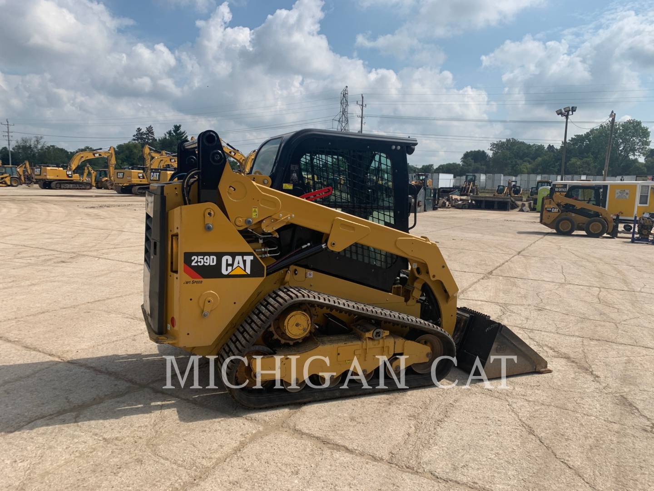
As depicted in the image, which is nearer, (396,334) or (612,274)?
(396,334)

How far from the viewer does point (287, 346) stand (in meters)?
3.86

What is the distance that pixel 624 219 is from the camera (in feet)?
69.6

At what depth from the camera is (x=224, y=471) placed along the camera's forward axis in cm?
291

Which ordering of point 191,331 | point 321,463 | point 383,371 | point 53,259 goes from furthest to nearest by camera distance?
point 53,259 > point 383,371 > point 191,331 > point 321,463

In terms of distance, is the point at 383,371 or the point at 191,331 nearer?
the point at 191,331

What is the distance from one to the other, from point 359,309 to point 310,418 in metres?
0.97

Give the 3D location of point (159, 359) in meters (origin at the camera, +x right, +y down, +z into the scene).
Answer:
(-1.77, 1.20, 4.82)

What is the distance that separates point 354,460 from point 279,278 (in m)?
1.61

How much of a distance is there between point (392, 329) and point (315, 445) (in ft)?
4.67

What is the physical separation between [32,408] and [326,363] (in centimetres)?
238

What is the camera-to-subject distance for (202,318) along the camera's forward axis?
11.8 feet

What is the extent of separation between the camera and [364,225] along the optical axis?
406 cm

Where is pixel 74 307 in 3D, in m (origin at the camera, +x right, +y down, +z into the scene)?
(-3.62, 0.89, 6.57)

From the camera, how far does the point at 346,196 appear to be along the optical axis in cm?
444

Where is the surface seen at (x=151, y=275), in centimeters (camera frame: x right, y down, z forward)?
(-146, 25, 382)

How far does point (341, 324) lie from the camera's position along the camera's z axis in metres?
4.23

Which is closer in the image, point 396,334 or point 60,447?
point 60,447

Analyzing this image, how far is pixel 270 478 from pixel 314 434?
58 centimetres

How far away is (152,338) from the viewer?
380 centimetres

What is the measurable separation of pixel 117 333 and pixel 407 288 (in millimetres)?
3536

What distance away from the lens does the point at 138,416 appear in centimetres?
360

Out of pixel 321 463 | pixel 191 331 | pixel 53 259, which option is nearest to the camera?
pixel 321 463
